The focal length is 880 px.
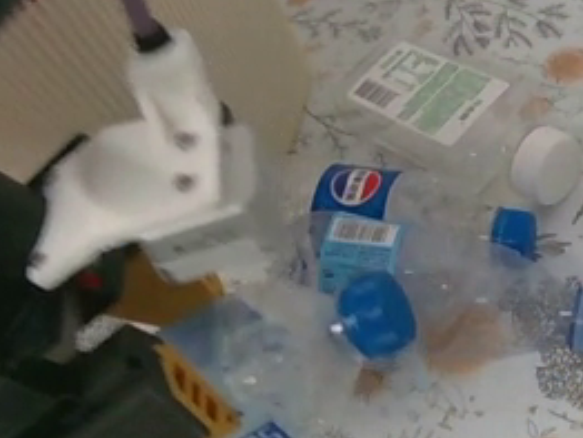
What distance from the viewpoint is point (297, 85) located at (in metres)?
0.590

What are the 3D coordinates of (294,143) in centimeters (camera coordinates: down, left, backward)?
(-5.0, -0.4, -59.2)

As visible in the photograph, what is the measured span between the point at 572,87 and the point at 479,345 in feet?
0.596

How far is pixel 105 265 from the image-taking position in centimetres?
30.4

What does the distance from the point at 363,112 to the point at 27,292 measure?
11.18 inches

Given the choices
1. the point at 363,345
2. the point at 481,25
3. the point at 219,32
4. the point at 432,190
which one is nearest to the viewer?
the point at 363,345

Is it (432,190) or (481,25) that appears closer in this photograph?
(432,190)

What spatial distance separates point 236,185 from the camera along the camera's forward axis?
0.273 m

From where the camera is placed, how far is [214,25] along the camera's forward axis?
50.6 centimetres

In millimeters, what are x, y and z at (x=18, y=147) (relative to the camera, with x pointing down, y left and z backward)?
(-36, 135, -469)

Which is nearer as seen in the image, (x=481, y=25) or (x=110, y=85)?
(x=110, y=85)

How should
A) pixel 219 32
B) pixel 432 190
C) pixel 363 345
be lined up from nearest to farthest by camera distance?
pixel 363 345, pixel 432 190, pixel 219 32

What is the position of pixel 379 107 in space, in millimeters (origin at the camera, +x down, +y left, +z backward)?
(-65, -53, -517)

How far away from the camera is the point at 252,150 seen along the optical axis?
0.280 m

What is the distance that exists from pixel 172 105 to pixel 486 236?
0.731 ft

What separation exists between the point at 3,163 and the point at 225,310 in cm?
16.6

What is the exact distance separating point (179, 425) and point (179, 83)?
0.381 ft

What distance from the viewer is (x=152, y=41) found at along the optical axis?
0.269 metres

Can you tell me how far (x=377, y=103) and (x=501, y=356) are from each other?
175 millimetres

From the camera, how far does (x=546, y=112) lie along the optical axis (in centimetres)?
51.3

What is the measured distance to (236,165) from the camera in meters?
0.275

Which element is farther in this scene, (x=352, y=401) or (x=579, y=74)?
(x=579, y=74)

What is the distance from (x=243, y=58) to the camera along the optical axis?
0.533 meters
